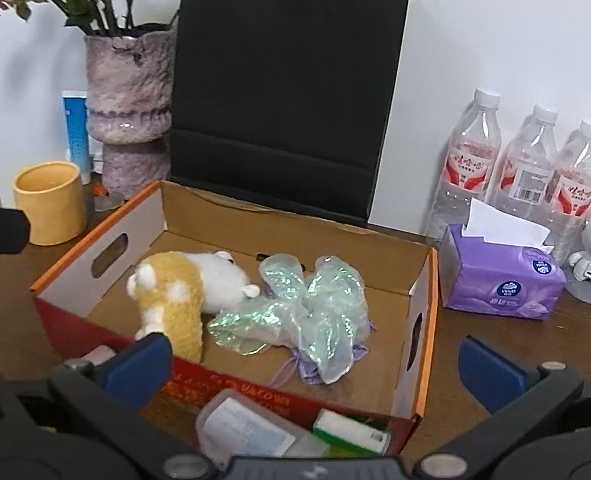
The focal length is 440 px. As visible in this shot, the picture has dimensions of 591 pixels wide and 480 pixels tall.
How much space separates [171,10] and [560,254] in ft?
2.13

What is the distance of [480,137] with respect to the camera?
1.607 feet

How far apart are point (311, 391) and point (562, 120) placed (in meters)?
0.46

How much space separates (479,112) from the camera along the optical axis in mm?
483

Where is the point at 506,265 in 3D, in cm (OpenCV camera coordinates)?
(23.4, 2.9, 44.8)

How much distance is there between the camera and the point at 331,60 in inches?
16.72

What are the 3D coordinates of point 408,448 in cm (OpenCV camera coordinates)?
(9.2, 17.3, 32.7)

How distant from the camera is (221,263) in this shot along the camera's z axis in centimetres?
40.6

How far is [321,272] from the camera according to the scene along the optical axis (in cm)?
41.2

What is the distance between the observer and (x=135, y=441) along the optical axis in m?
0.06

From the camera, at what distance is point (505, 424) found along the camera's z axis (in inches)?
2.55

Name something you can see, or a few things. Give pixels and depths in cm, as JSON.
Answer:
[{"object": "plush toy", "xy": [175, 295], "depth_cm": 35.7}, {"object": "cardboard box", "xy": [420, 339], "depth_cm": 36.0}]

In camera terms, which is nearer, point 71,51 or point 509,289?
point 509,289

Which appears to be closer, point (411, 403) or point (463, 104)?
point (411, 403)

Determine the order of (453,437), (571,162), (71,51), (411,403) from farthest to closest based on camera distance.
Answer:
(71,51), (571,162), (453,437), (411,403)

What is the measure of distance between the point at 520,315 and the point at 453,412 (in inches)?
6.96

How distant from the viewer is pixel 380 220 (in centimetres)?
64.2

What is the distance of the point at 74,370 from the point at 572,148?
1.895 feet
